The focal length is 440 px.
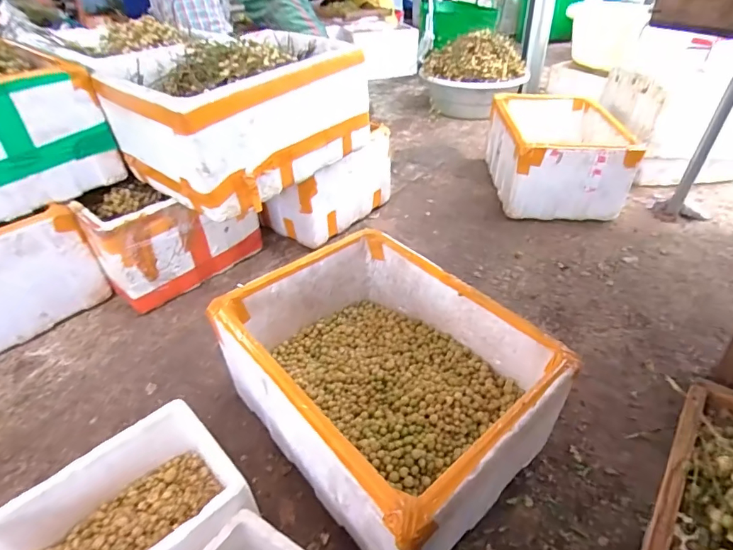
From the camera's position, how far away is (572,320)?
1215mm

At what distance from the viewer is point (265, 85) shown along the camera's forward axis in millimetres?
1084

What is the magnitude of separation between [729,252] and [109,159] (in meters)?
1.940

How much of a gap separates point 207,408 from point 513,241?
1096mm

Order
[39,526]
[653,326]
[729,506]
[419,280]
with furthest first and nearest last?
[653,326] → [419,280] → [39,526] → [729,506]

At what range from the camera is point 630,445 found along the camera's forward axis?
0.910 meters

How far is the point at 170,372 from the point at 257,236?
1.579ft

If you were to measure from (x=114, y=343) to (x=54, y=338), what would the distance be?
0.139 m

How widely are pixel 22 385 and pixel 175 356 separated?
31.1 cm

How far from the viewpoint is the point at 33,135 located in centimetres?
104.8

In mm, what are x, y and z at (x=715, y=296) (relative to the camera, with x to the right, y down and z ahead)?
(1070, 64, 1271)

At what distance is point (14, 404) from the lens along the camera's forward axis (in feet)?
3.251

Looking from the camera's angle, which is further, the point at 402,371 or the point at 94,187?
the point at 94,187

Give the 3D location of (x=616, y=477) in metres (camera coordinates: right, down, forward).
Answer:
(0.513, 0.415, 0.862)

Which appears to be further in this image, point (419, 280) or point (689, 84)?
point (689, 84)

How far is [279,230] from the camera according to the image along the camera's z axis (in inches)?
58.98

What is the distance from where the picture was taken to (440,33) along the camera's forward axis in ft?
8.400

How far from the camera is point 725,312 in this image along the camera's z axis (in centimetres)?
121.6

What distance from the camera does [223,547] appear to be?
690mm

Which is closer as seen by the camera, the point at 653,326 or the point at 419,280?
the point at 419,280

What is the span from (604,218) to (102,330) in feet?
5.369

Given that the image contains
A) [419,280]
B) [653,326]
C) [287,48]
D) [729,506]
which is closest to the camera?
[729,506]

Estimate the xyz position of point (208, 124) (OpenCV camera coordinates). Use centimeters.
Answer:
(-33.7, -32.4, 96.7)
